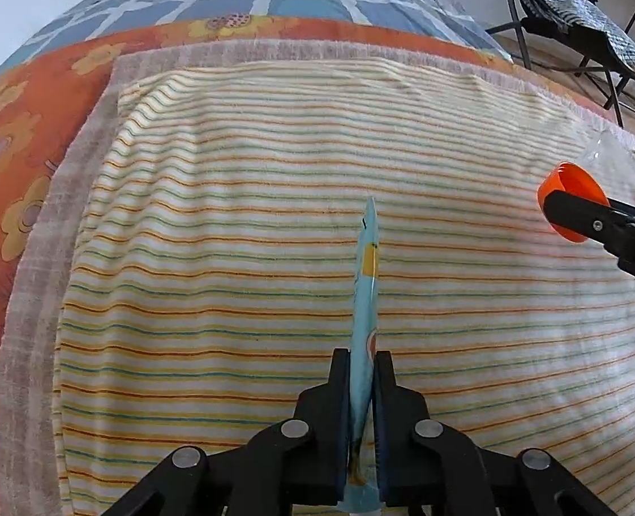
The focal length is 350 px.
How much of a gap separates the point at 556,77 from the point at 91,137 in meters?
1.731

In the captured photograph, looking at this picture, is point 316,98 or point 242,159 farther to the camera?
point 316,98

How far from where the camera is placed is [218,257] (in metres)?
0.156

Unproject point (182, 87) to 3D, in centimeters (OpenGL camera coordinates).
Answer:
(-10.3, 12.6, -22.3)

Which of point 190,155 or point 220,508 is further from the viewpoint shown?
point 190,155

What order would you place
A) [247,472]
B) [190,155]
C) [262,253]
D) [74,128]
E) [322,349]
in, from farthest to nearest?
[74,128] > [190,155] > [262,253] > [322,349] > [247,472]

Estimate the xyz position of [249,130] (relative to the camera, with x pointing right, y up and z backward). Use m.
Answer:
(-0.043, 0.078, -0.202)

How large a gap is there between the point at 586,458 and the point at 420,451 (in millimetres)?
132

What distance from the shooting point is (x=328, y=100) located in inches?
8.86

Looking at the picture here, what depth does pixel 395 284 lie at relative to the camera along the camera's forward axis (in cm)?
15.7

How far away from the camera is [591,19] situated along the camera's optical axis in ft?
2.179

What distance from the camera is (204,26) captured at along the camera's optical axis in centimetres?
32.8

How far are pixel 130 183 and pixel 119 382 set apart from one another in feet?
0.348

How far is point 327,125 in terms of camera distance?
211 millimetres

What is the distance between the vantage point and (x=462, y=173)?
0.202 metres

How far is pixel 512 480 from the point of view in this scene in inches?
2.24

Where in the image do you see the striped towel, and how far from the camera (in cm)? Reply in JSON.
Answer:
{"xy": [245, 255], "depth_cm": 15.8}

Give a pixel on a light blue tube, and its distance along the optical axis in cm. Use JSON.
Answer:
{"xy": [367, 300], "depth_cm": 10.4}

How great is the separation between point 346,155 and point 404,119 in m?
0.062
